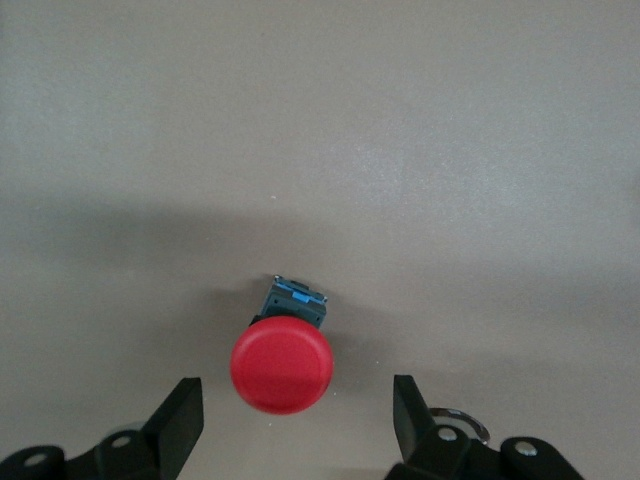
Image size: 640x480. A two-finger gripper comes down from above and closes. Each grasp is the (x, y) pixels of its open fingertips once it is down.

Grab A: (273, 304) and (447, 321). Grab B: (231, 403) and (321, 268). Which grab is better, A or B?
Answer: B

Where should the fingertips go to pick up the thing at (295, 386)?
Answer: [[215, 336], [351, 349]]

